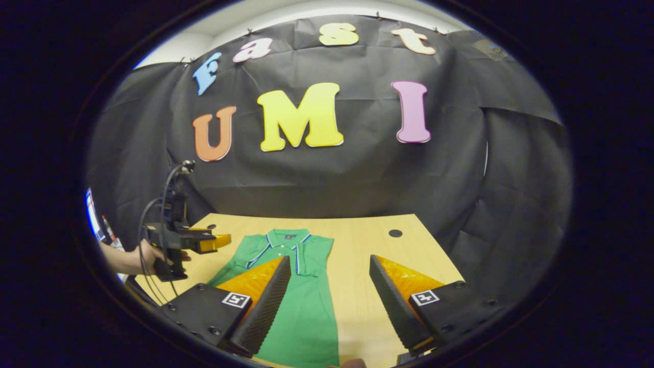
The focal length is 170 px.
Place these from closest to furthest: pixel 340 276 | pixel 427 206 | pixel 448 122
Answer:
pixel 340 276 < pixel 448 122 < pixel 427 206

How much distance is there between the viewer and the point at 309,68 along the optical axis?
0.530m

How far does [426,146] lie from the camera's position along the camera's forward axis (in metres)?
0.578

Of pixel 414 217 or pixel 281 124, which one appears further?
pixel 414 217

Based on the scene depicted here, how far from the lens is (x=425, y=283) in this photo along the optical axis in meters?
0.078

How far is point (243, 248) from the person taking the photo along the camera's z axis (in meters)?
0.508

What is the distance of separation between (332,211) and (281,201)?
0.785 ft

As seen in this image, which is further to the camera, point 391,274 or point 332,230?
point 332,230

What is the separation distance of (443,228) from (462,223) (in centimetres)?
14.2

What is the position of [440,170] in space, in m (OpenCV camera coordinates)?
(0.512, -0.090, 0.606)

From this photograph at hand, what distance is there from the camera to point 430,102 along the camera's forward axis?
50.1cm

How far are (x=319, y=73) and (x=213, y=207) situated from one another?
0.952m

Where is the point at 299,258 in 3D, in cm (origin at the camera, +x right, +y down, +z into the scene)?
(-8.9, 25.1, 46.7)

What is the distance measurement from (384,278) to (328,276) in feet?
1.211

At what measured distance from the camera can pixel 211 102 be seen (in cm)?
58.3

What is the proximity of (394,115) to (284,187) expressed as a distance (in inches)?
22.61

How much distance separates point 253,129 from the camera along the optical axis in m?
0.630

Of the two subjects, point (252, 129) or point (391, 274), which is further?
point (252, 129)

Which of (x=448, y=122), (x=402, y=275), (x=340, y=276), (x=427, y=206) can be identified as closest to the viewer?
(x=402, y=275)

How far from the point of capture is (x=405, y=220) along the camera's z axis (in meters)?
0.669

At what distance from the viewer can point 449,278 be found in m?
0.297

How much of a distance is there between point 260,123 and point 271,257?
606mm

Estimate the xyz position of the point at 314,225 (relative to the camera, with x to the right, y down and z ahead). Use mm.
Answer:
(-56, 180, 694)
